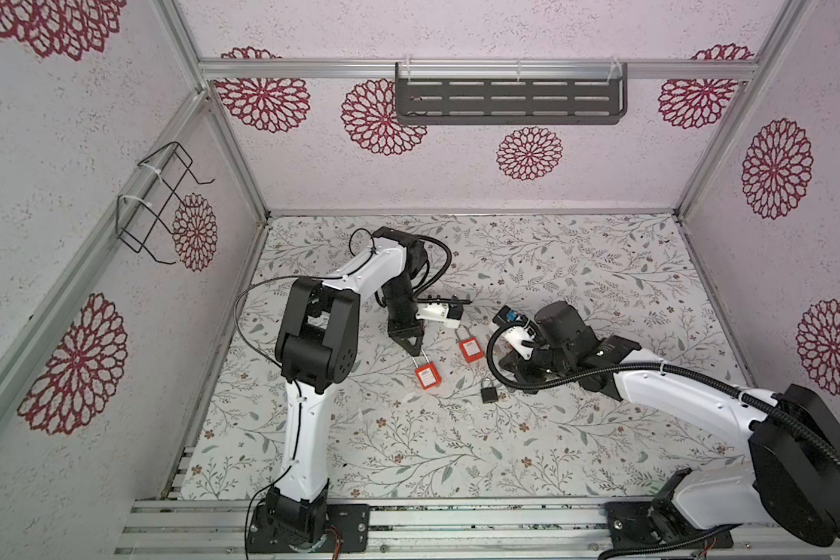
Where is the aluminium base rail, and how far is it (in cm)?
(568, 529), 77.0 cm
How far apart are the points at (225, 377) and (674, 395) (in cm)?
85.4
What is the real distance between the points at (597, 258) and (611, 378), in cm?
58.0
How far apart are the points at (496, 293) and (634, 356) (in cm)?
49.0
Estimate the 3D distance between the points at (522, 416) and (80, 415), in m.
0.74
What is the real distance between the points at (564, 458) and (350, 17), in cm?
94.4
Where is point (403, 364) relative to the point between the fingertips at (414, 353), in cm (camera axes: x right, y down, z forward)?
-2.6, 3.0, 3.2
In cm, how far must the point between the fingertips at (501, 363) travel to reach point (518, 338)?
11.5
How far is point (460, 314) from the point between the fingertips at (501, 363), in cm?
12.2
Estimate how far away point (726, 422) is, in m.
0.48
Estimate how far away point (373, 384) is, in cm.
92.8
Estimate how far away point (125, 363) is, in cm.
76.7
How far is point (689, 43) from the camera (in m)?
0.93
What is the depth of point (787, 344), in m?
0.92
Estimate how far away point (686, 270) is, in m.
1.12
